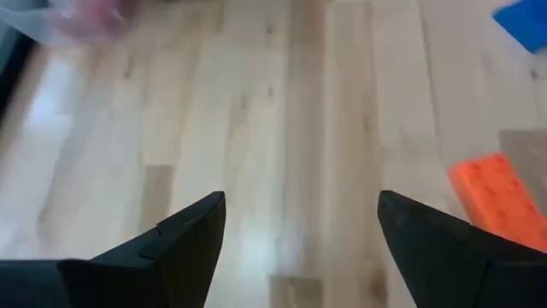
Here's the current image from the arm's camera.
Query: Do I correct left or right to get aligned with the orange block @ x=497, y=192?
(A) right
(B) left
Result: (A) right
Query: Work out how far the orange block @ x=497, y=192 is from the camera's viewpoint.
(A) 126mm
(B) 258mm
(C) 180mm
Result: (C) 180mm
